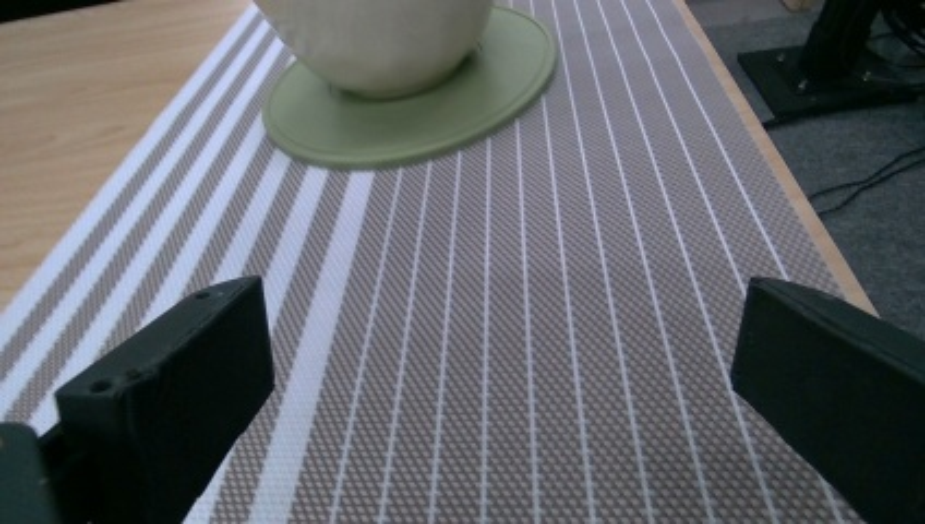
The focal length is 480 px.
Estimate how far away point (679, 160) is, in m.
0.180
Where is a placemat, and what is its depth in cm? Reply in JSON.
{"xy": [522, 328], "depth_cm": 14.5}
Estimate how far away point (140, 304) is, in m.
0.182
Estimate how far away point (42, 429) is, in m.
0.145
